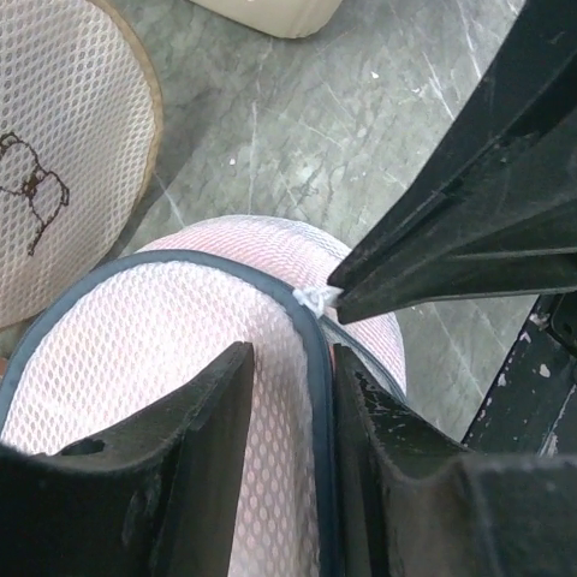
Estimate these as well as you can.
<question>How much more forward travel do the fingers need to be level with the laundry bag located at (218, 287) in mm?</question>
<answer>around 16 mm</answer>
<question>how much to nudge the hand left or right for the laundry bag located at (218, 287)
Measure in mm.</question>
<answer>left by 22 mm</answer>
